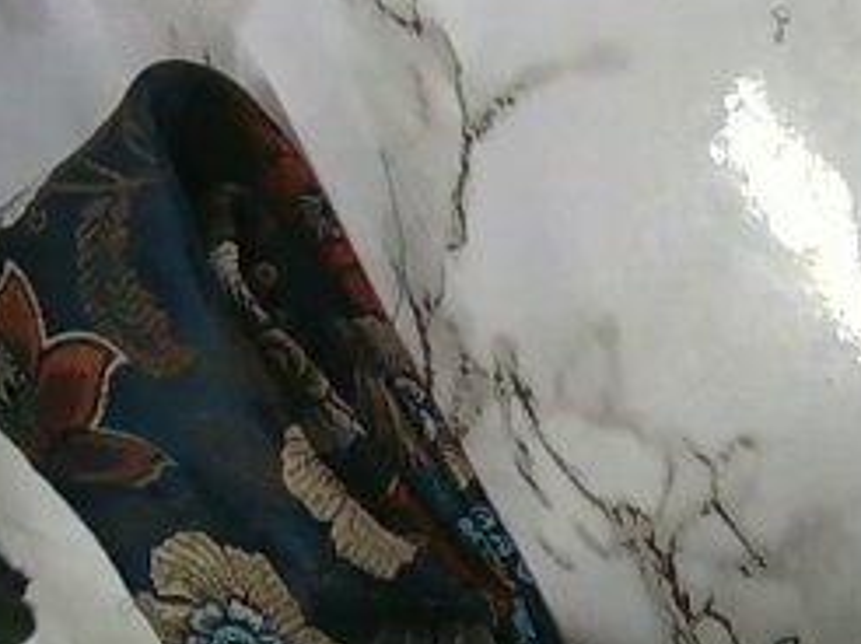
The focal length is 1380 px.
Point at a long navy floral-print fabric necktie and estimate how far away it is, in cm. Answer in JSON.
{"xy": [173, 330], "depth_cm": 13.3}
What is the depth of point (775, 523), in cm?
13.4
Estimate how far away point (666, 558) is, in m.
0.142
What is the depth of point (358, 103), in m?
0.146
